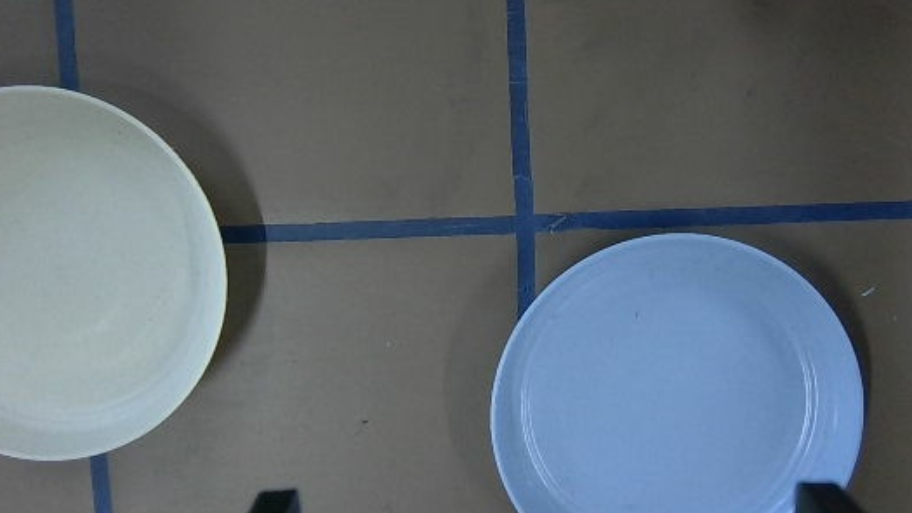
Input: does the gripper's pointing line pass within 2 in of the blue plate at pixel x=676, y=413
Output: no
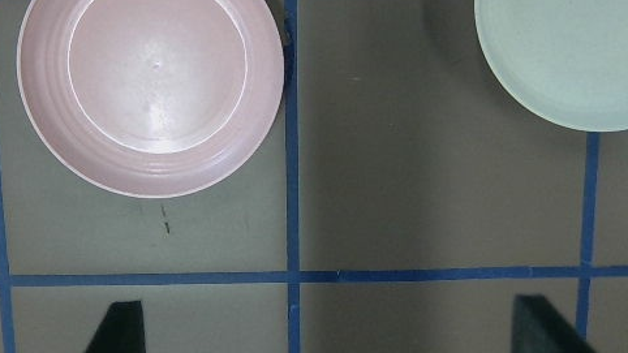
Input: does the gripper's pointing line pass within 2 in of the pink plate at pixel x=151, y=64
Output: no
